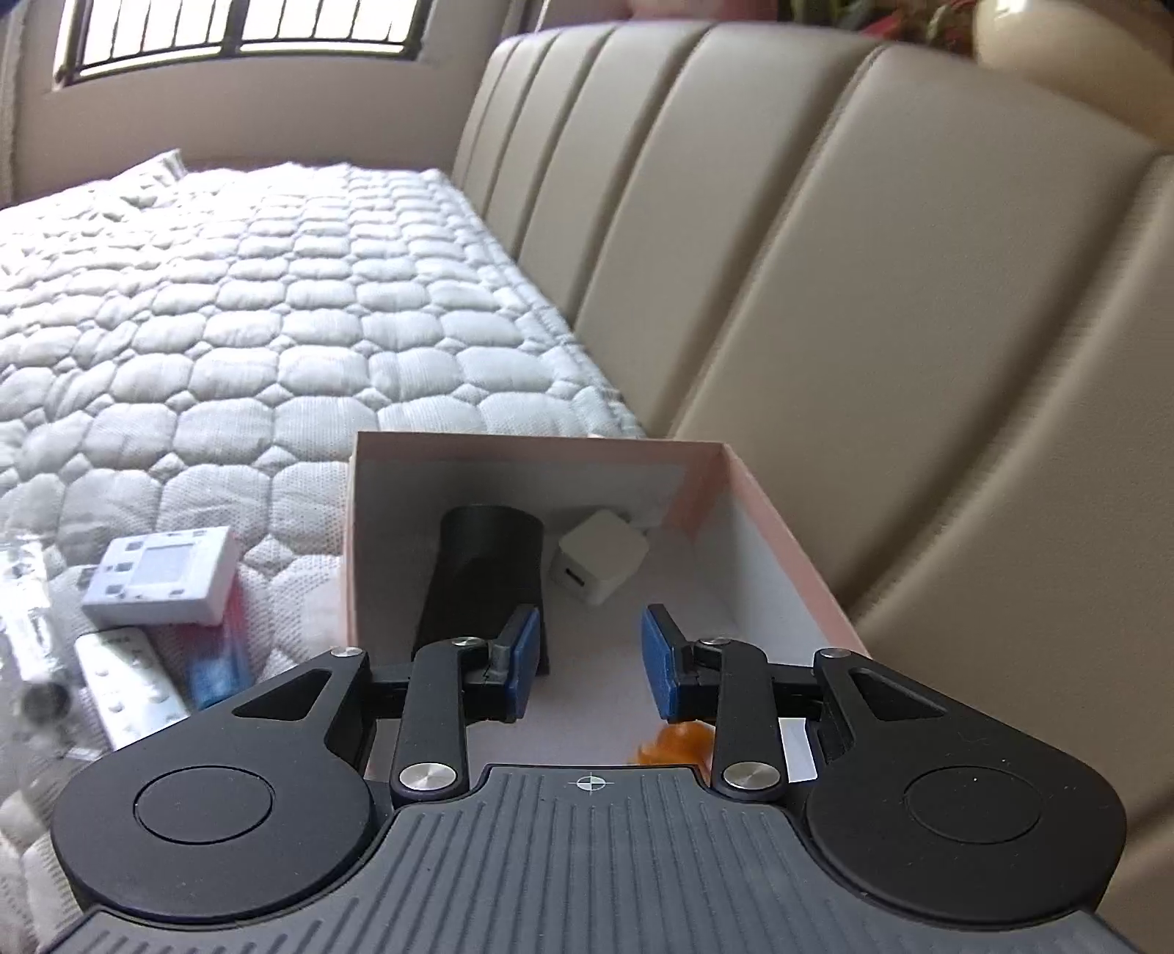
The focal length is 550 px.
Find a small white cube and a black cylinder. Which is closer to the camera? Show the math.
Small white cube: pixel (602, 566), depth ≈ 27.5 cm
Black cylinder: pixel (485, 573), depth ≈ 23.0 cm
Depths: 23.0 < 27.5
Closer to the camera: black cylinder
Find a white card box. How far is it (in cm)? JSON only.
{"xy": [166, 566], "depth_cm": 19.4}
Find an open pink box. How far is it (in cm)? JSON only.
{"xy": [778, 529], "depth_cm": 26.6}
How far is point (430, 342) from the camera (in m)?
0.454
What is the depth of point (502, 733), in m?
0.222
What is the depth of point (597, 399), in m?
0.430
